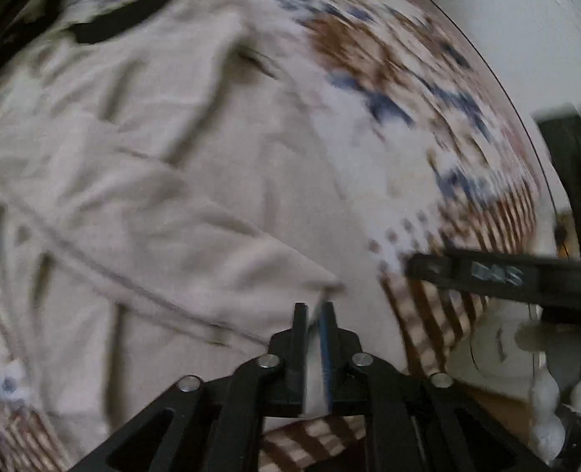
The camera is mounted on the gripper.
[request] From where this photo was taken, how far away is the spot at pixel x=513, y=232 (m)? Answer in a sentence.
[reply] The distance from the camera to the spot at pixel x=513, y=232 is 0.260 meters.
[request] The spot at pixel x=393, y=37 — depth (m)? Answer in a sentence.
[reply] The range from the camera to the spot at pixel x=393, y=37 is 0.262 meters.
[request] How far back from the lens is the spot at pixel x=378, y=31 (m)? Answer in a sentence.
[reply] In this image, the depth of the spot at pixel x=378, y=31 is roughly 0.257 meters.
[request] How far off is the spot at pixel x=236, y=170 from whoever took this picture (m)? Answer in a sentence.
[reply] The camera's distance to the spot at pixel x=236, y=170 comes out to 0.171 meters.
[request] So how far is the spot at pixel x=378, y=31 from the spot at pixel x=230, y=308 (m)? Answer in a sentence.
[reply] The spot at pixel x=378, y=31 and the spot at pixel x=230, y=308 are 0.381 meters apart.
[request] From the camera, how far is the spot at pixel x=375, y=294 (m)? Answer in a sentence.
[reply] From the viewpoint of this photo, the spot at pixel x=375, y=294 is 0.186 meters away.
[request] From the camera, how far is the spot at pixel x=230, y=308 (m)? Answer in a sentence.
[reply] The spot at pixel x=230, y=308 appears at a camera distance of 0.145 meters.
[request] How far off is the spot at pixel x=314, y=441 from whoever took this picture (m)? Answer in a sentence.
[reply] The spot at pixel x=314, y=441 lies at roughly 0.164 meters from the camera.
